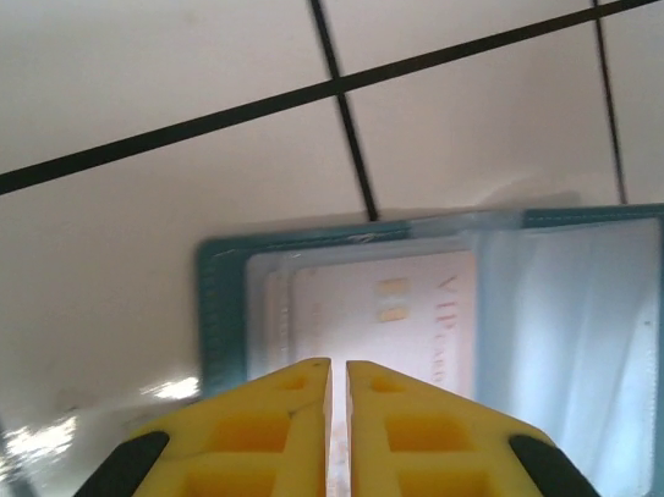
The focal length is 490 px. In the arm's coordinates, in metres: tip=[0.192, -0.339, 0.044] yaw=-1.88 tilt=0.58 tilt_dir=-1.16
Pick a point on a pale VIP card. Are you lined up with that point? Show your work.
Pale VIP card: pixel (401, 314)
Going straight down, the gripper lands at: (282, 329)
Offset right in the picture ≈ 0.035 m
Offset up in the picture ≈ 0.000 m
Picture right, in the arm's axes = (cos(yaw), sin(yaw)) = (cos(-1.88), sin(-1.88)) = (-0.304, -0.953)
Picture up, in the arm's axes = (-sin(yaw), cos(yaw)) = (0.953, -0.304)
Move = offset right * picture right + offset up * picture up = 0.035 * (-0.304, -0.953) + 0.000 * (0.953, -0.304) = (-0.011, -0.033) m
Target = tip + move = (0.192, -0.339) + (-0.011, -0.033) = (0.181, -0.372) m
Length of the move = sqrt((-0.011)^2 + (-0.033)^2) = 0.035 m
Lined up (within 0.02 m)? 0.035 >= 0.02, so no
